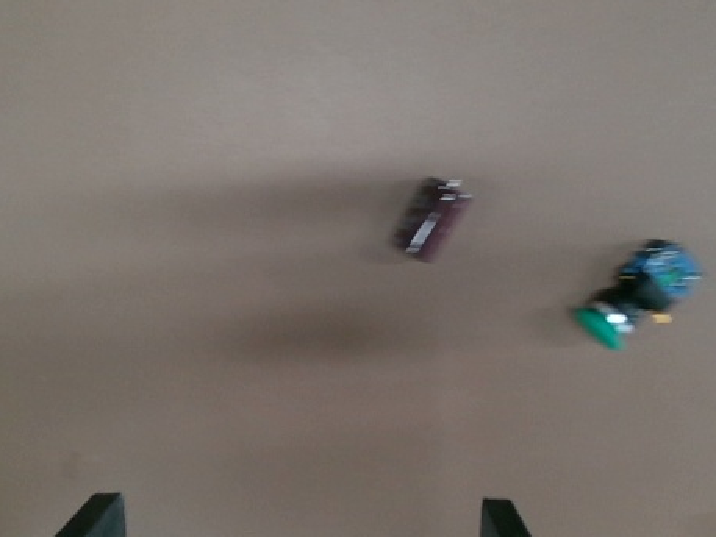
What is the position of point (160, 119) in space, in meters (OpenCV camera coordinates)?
(-0.130, -0.098, 0.398)

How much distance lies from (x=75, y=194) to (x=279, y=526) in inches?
11.37

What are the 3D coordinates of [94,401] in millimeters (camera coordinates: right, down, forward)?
(-193, 98, 436)

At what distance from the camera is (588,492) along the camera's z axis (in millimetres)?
467

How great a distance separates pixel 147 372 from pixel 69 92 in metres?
0.197

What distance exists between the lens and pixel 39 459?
0.444 metres

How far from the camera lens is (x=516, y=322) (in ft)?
1.432

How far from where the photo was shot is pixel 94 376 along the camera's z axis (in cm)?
43.2

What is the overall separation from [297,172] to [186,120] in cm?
8.0

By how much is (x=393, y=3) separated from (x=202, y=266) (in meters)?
0.214

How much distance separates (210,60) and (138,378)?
0.748ft

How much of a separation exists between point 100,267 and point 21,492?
0.629 ft

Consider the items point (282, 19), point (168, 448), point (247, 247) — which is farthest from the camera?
point (168, 448)

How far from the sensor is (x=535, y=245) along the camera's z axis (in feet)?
1.394

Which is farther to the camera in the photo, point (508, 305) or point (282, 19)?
point (508, 305)

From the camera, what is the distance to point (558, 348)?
0.442 meters

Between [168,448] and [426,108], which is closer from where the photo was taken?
[426,108]

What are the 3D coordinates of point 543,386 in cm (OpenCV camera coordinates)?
(13.7, 8.8, 44.7)

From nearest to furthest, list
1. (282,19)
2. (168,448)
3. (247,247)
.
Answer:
(282,19) < (247,247) < (168,448)

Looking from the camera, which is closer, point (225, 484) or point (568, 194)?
point (568, 194)

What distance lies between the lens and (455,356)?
0.440 meters

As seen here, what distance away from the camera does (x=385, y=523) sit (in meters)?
0.466

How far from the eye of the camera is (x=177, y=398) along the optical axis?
43.8cm
